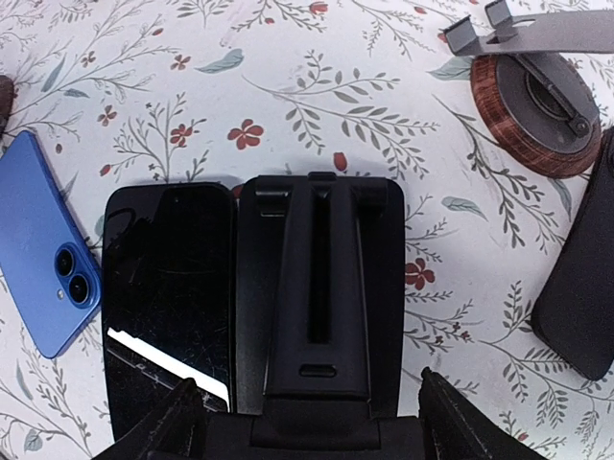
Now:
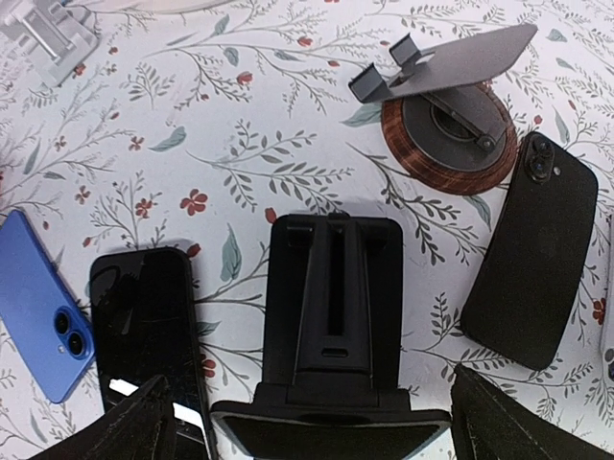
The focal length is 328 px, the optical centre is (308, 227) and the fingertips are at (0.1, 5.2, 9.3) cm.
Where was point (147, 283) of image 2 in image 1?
[176, 225]
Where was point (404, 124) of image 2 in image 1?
[498, 87]
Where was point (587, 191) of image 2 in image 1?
out of view
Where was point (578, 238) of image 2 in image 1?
out of view
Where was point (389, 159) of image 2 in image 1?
[477, 122]
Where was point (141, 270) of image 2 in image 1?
[170, 209]
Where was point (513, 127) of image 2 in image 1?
[598, 117]
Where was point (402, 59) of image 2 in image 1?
[496, 20]
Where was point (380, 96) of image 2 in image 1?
[474, 51]
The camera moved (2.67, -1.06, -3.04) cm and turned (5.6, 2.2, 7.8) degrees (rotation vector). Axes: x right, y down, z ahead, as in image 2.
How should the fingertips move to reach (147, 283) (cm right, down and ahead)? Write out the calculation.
In image 1: (176, 225)
Lens distortion: too large to triangulate
Depth ≈ 16.8 cm
Right of the camera ≈ -9.1 cm
Down from the camera ≈ 3.1 cm
Offset = (right, down, depth) − fingertips = (-9.1, 3.1, 16.8) − (0.1, 5.2, 9.3) = (-9.2, -2.1, 7.5) cm
Between the fingers? no
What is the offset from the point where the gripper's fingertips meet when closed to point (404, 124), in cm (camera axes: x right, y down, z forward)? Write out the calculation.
In image 1: (498, 87)
Lens distortion: too large to triangulate
Depth ≈ 18.1 cm
Right of the camera ≈ 5.7 cm
Down from the camera ≈ -6.1 cm
Offset = (right, down, depth) − fingertips = (5.7, -6.1, 18.1) − (0.1, 5.2, 9.3) = (5.6, -11.3, 8.8) cm
Between the fingers? no
